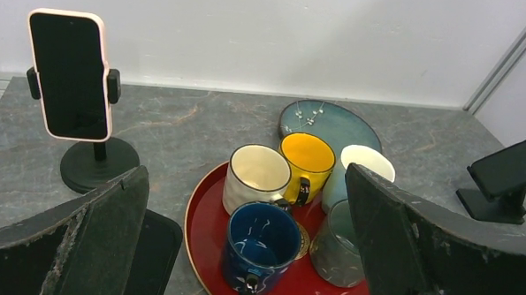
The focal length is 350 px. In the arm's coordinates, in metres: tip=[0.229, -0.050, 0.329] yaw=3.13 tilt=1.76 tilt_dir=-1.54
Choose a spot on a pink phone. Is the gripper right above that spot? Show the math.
Pink phone: pixel (67, 38)
Where the gripper would land: below the picture
Gap right in the picture ≈ -0.175 m
Gap up in the picture ≈ 0.235 m
Picture right, in the arm's axes = (cos(yaw), sin(yaw)) = (cos(3.13), sin(3.13)) = (-1.000, 0.012)
Picture up, in the arm's axes = (-sin(yaw), cos(yaw)) = (-0.012, -1.000)
Move = gap right * picture right + gap up * picture up = -0.175 * (-1.000, 0.012) + 0.235 * (-0.012, -1.000) = (0.172, -0.237) m
Target = tip + move = (0.229, -0.050) + (0.172, -0.237) = (0.401, -0.287) m
Length of the move = sqrt(0.172^2 + (-0.237)^2) = 0.293 m
Lined up (within 0.02 m)? 0.293 >= 0.02, so no
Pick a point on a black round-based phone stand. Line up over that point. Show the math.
Black round-based phone stand: pixel (89, 164)
Where the gripper would land: below the picture
Gap right in the picture ≈ -0.176 m
Gap up in the picture ≈ 0.261 m
Picture right, in the arm's axes = (cos(yaw), sin(yaw)) = (cos(3.13), sin(3.13)) = (-1.000, 0.012)
Picture up, in the arm's axes = (-sin(yaw), cos(yaw)) = (-0.012, -1.000)
Move = gap right * picture right + gap up * picture up = -0.176 * (-1.000, 0.012) + 0.261 * (-0.012, -1.000) = (0.173, -0.263) m
Target = tip + move = (0.229, -0.050) + (0.173, -0.263) = (0.402, -0.313) m
Length of the move = sqrt(0.173^2 + (-0.263)^2) = 0.315 m
Lined up before the move (within 0.02 m)? 0.315 >= 0.02, so no
